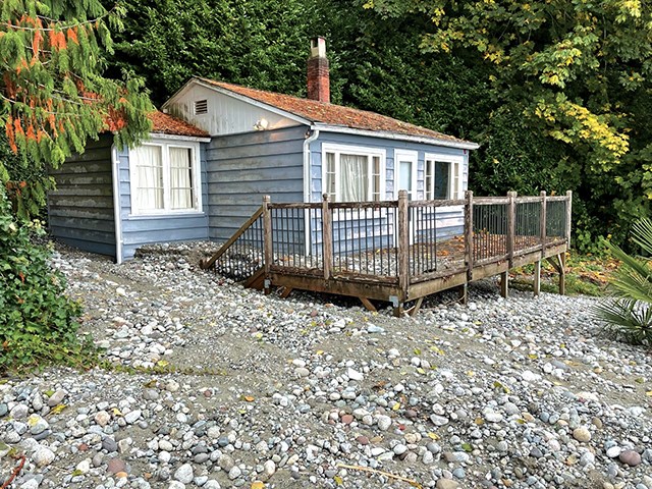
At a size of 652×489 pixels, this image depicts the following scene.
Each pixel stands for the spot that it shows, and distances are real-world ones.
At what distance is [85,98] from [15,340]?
3239 millimetres

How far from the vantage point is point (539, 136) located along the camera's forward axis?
51.5 feet

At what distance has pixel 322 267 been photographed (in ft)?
23.8

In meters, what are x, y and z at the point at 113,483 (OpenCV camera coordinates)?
(-1.25, 1.41, 3.04)

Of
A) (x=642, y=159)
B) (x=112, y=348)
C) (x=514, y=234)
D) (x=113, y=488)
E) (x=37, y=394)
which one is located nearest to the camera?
(x=113, y=488)

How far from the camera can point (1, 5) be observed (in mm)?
5066

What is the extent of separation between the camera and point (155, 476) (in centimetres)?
317

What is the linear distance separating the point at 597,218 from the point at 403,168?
8572 millimetres

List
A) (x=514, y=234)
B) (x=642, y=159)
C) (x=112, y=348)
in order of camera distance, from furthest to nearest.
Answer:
(x=642, y=159) > (x=514, y=234) > (x=112, y=348)

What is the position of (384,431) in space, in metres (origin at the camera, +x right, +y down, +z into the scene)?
(0.43, 1.38, 3.79)

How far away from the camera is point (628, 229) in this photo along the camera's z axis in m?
15.7

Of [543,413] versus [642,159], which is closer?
[543,413]

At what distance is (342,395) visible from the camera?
4215mm

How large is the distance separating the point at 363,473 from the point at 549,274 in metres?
11.3

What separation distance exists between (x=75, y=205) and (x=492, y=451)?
32.4ft

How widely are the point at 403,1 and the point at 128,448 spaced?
16396 millimetres

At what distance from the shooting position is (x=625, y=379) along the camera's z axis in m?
5.13

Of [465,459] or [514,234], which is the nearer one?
[465,459]

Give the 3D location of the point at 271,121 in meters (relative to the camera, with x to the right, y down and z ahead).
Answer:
(-1.02, -2.29, 9.62)

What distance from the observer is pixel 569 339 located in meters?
6.43

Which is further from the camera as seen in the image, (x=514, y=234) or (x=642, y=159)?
(x=642, y=159)

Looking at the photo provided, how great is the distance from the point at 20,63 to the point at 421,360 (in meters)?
4.85

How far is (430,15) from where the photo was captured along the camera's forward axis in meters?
16.8
